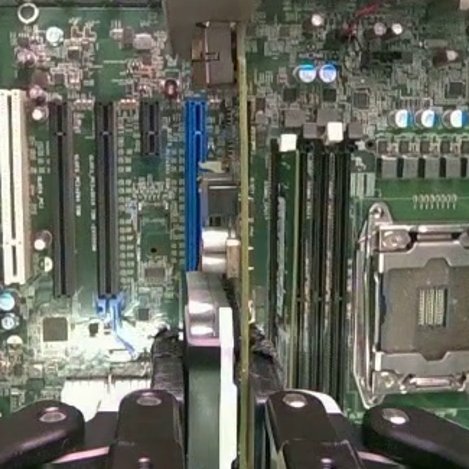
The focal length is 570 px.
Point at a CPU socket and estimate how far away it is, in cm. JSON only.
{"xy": [430, 297], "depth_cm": 27.4}
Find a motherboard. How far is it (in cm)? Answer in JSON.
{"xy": [420, 132], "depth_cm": 26.8}
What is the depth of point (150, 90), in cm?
26.0
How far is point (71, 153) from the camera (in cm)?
26.0
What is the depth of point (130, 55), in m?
0.258
